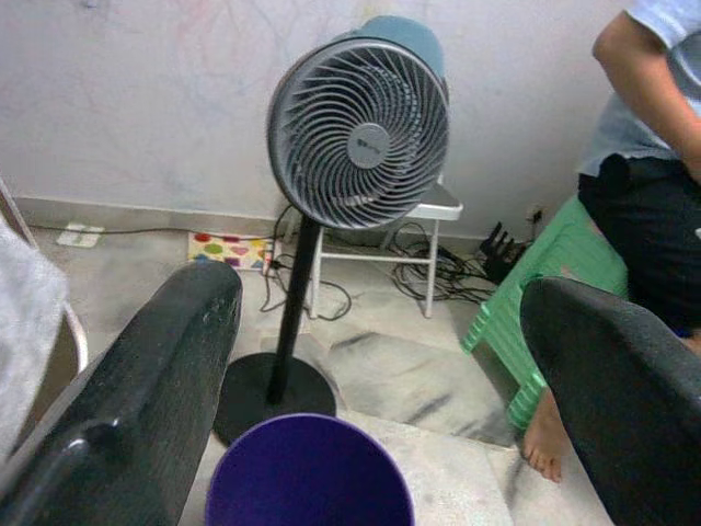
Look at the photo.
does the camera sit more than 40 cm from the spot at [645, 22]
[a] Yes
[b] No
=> [a]
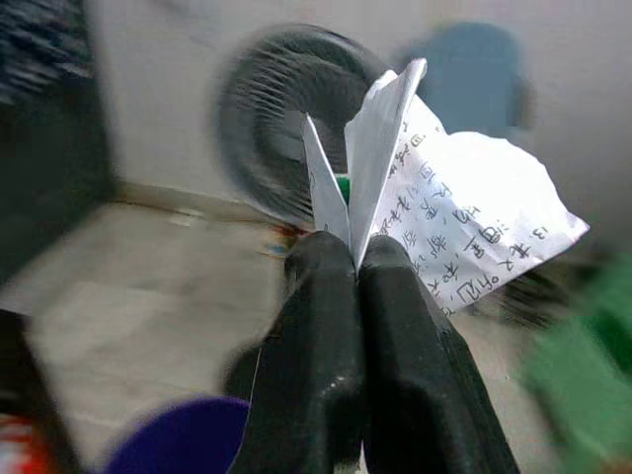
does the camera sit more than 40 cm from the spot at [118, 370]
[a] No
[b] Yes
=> [b]
